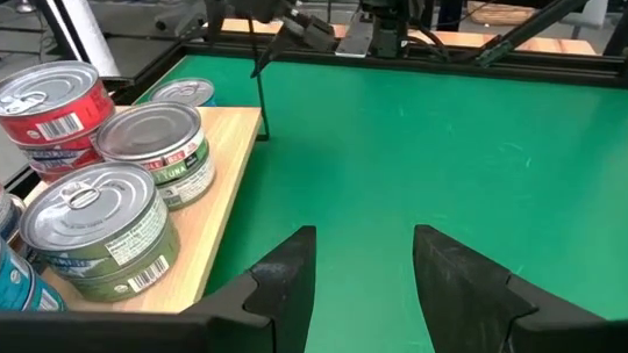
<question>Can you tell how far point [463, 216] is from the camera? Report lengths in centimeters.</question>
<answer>37.3 centimeters</answer>
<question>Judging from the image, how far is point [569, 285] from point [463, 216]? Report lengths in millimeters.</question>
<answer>107 millimeters</answer>
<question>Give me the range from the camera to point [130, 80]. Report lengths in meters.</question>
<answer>0.573 meters</answer>
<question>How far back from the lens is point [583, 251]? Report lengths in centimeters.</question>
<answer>33.2 centimeters</answer>
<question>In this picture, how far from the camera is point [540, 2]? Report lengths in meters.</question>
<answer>0.813 meters</answer>
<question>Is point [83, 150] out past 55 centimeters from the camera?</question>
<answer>no</answer>
